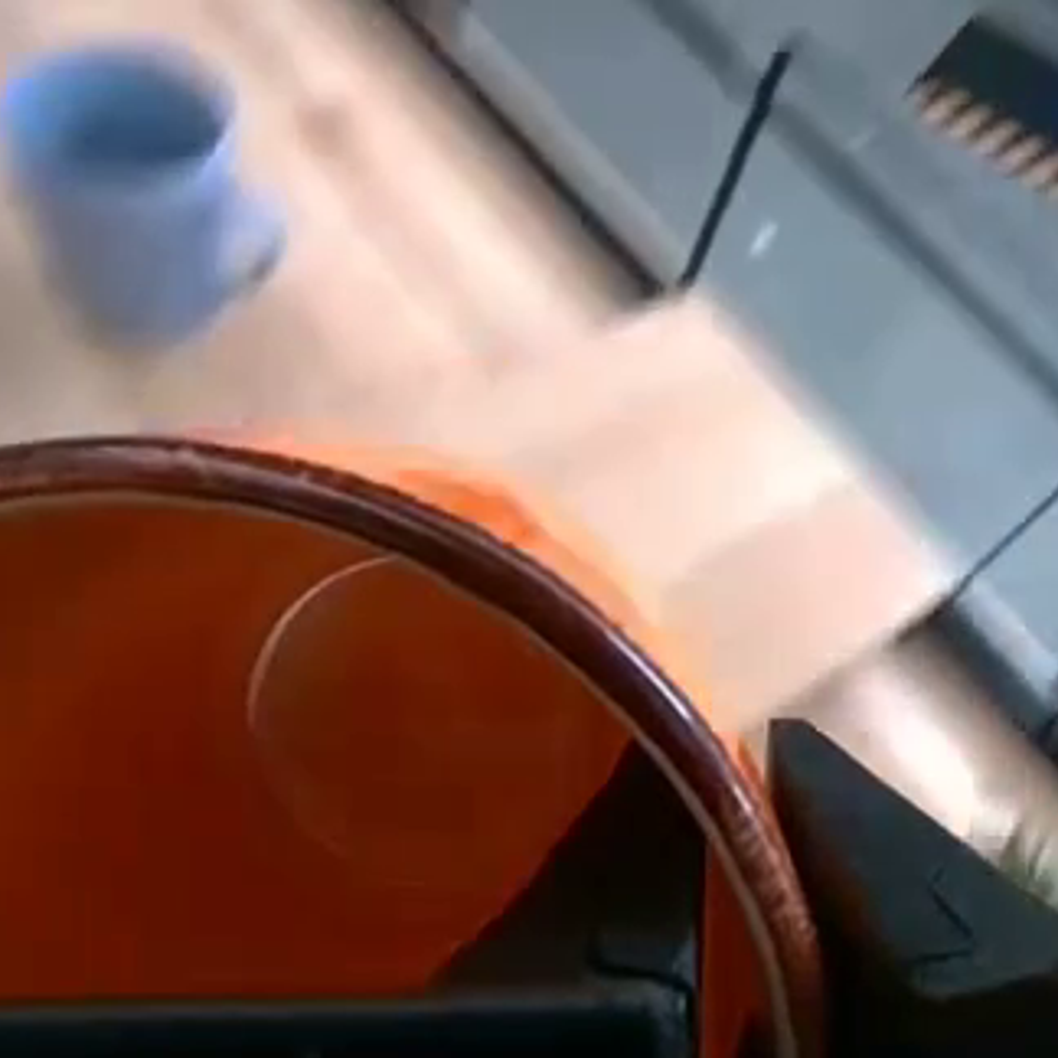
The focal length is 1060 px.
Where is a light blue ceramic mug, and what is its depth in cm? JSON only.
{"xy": [161, 240], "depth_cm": 43.2}
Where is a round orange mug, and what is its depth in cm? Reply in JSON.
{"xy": [138, 716], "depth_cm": 14.8}
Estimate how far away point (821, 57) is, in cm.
227.8
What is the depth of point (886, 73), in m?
2.297
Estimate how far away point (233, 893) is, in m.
0.151
